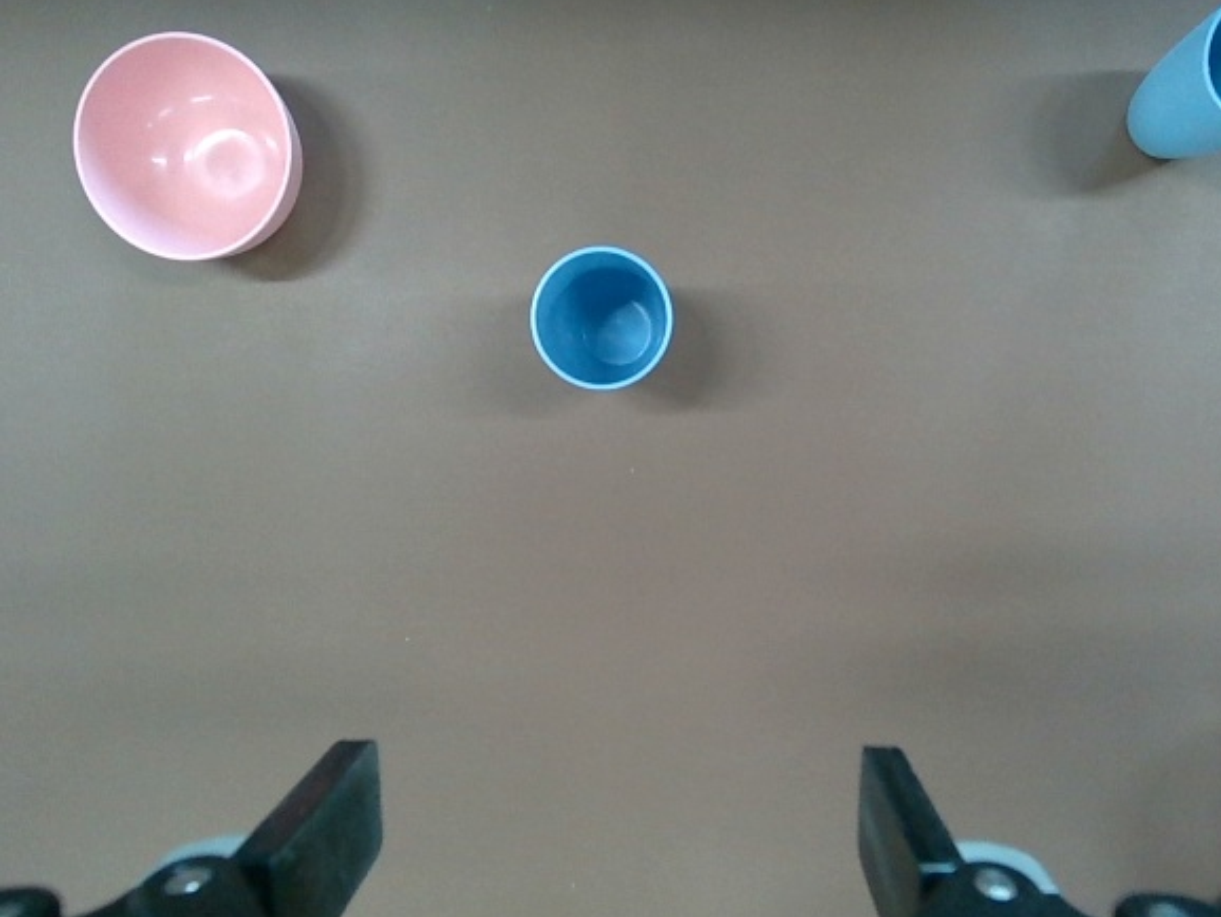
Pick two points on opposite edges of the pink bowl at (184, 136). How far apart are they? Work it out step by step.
True size ≈ 13.4 cm
Edge pixels: (188, 34), (188, 258)
Apparent size = 258 - 34 = 224 px
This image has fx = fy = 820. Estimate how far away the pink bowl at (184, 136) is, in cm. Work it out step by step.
Depth = focal length * true size / apparent size = 820 * 13.4 / 224 = 49.1 cm
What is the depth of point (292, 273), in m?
0.559
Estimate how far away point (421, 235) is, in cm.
55.4
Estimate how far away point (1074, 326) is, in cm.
55.1
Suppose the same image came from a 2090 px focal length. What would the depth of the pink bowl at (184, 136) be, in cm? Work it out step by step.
Depth = focal length * true size / apparent size = 2090 * 13.4 / 224 = 125.0 cm
